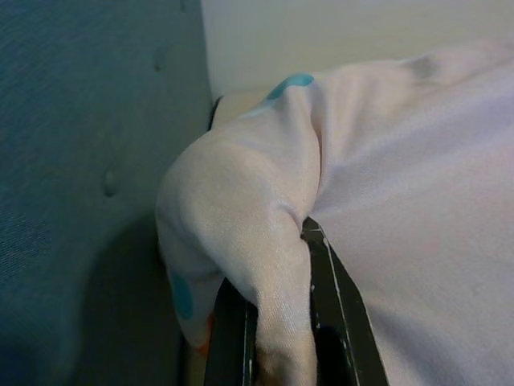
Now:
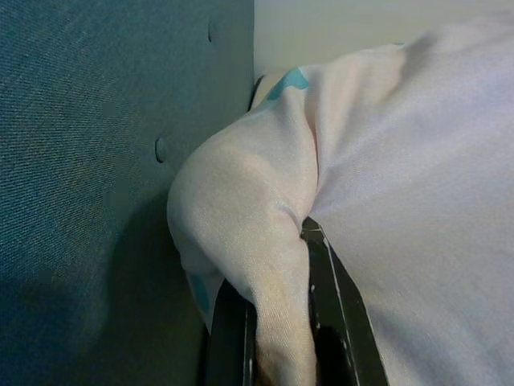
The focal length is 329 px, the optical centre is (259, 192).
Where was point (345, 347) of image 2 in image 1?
on the gripper
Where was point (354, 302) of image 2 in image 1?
on the gripper
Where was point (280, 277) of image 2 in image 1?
moved
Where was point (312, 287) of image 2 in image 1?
on the gripper
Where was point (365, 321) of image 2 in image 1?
on the gripper
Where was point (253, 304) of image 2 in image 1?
on the gripper
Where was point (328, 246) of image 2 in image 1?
on the gripper
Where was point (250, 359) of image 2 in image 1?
on the gripper
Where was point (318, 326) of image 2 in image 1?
on the gripper
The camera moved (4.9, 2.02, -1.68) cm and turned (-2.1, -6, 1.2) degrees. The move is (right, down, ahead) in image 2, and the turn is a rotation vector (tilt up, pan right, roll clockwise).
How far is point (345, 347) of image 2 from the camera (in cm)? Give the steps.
In image 1: it moves with the camera, so can't triangulate
Estimated depth ≈ 6.4 cm
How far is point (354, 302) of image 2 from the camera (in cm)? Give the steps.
In image 1: it moves with the camera, so can't triangulate
Estimated depth ≈ 7.3 cm
